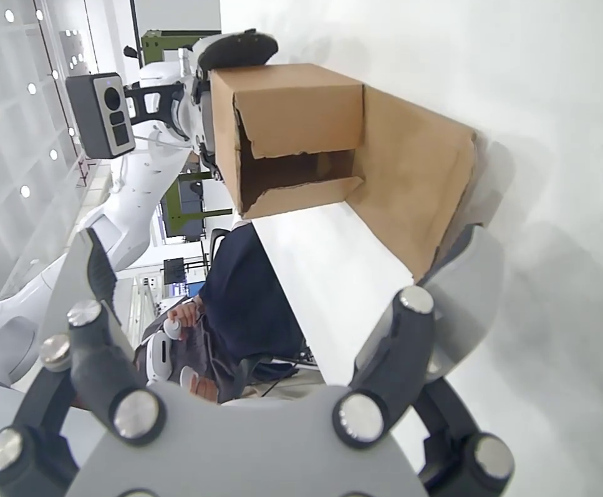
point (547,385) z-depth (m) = 0.11
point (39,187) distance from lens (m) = 5.05
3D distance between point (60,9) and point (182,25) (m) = 6.74
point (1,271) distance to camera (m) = 4.12
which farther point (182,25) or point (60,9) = point (60,9)
